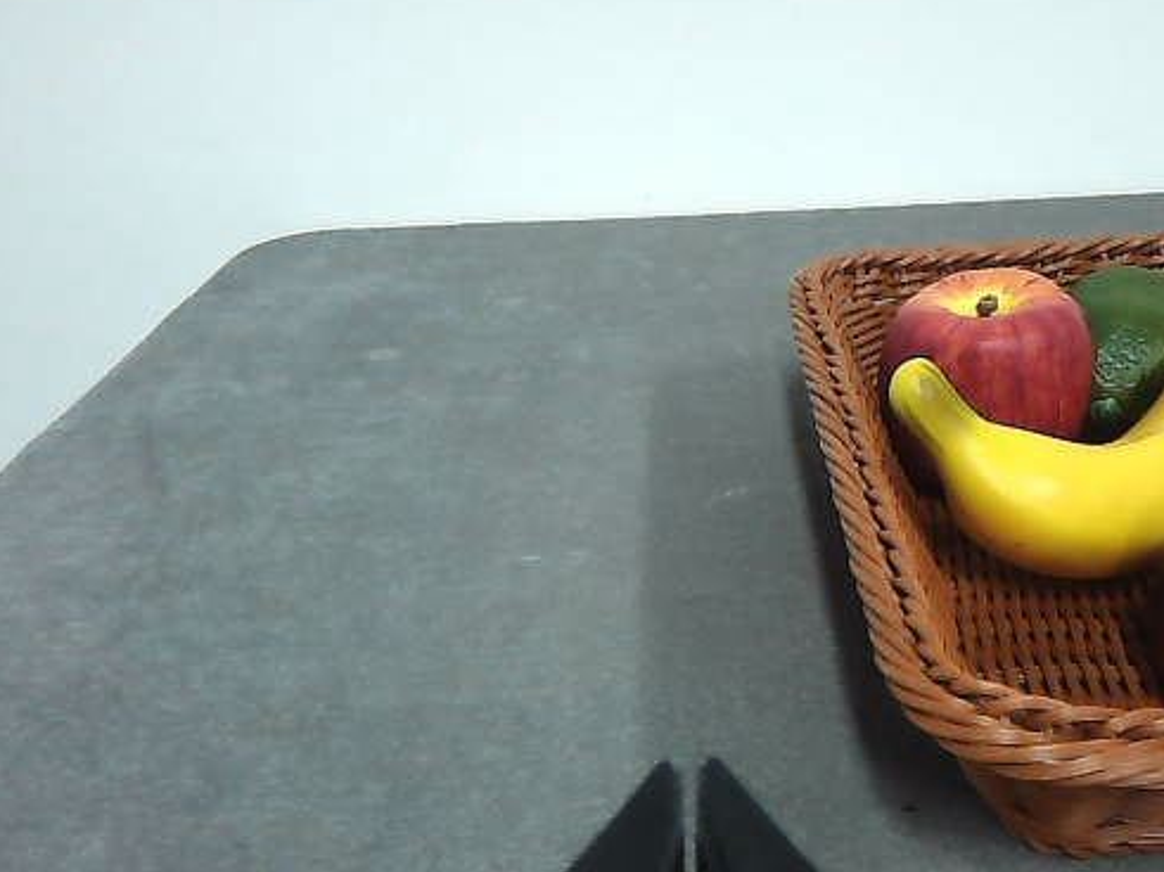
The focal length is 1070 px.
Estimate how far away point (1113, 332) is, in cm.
37.4
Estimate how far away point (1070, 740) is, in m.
0.205
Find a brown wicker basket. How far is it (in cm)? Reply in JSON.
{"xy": [1013, 664], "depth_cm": 30.0}
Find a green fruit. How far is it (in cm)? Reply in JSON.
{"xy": [1139, 309], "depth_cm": 38.0}
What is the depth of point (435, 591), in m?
0.354
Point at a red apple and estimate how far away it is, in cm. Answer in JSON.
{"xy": [1001, 330], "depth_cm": 33.4}
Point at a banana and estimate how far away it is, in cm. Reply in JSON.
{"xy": [1060, 508], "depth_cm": 29.5}
